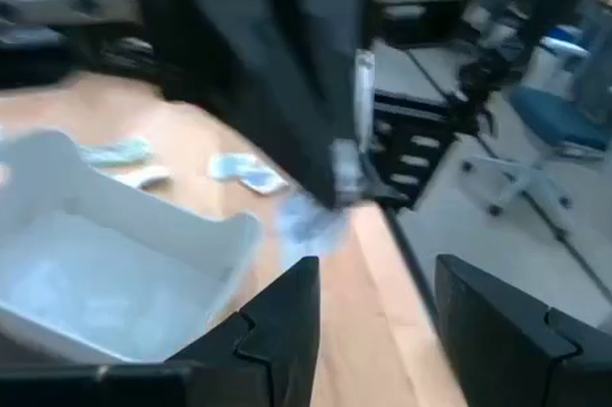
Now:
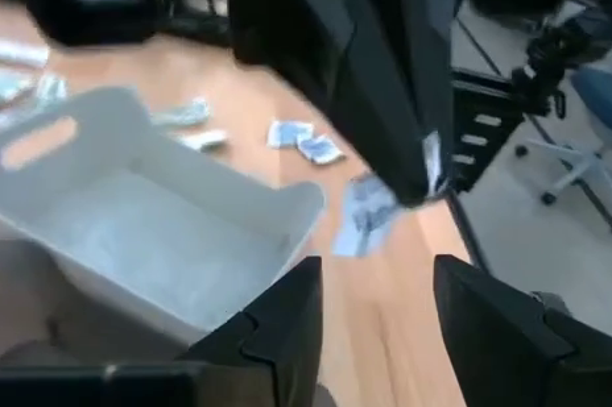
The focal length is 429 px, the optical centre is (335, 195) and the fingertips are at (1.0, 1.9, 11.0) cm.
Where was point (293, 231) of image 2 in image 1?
[232, 263]
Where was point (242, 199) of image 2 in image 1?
[182, 234]
